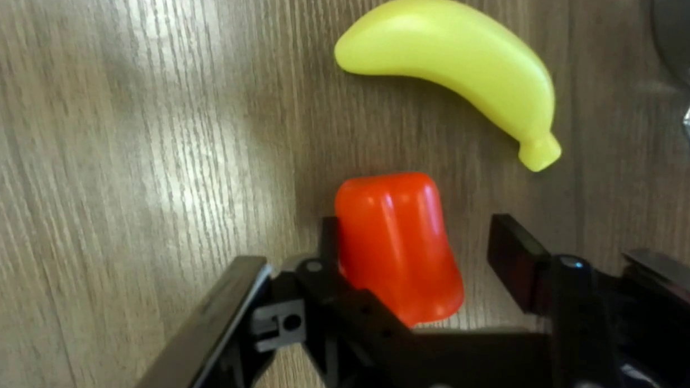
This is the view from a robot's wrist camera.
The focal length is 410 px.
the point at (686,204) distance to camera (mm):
197
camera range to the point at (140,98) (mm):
170
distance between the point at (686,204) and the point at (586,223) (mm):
49
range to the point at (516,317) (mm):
207
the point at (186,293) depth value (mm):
191
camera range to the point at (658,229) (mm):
199
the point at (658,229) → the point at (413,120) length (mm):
134
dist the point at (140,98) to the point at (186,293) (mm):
89
